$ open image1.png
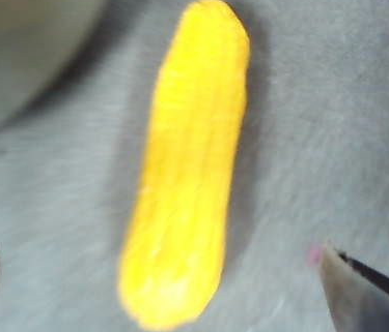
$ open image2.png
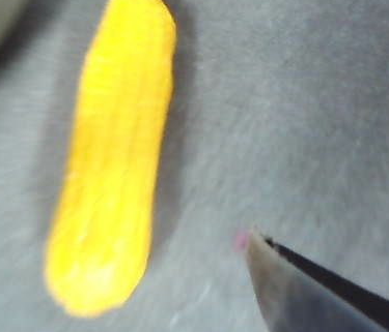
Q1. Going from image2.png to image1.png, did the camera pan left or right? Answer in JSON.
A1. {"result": "left"}

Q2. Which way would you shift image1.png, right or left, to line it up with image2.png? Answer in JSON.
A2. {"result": "left"}

